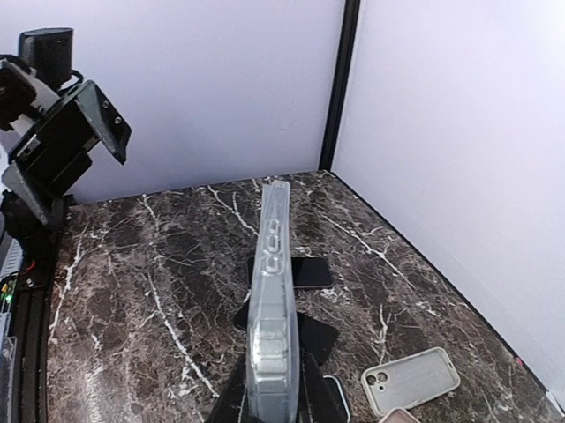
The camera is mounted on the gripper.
How do the surface at (x=231, y=103) and the surface at (x=394, y=353) compare, which is closer to the camera?
the surface at (x=394, y=353)
Guess how far the surface at (x=224, y=317) is from the lens.
0.431 metres
Between the surface at (x=224, y=317) and the surface at (x=508, y=124), what's the distance?
0.565 metres
Of the surface at (x=71, y=168) and the surface at (x=508, y=124), which is a longer way from the camera?
the surface at (x=508, y=124)
What distance is the surface at (x=477, y=254) from the camera at?
0.491 metres
What is the Euclidean distance between the surface at (x=71, y=168) and the surface at (x=116, y=337)?
0.261 metres
